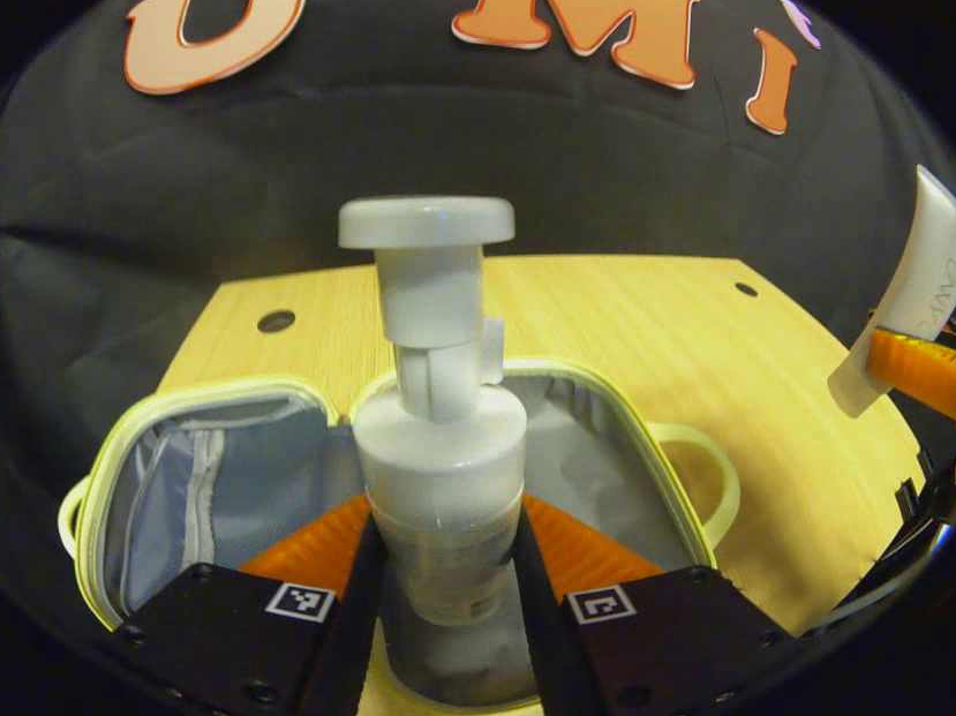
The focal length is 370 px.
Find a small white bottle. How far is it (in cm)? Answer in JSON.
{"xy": [438, 427], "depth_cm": 9.0}
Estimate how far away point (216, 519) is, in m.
0.217
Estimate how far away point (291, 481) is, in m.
0.251
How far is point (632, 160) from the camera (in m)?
0.460
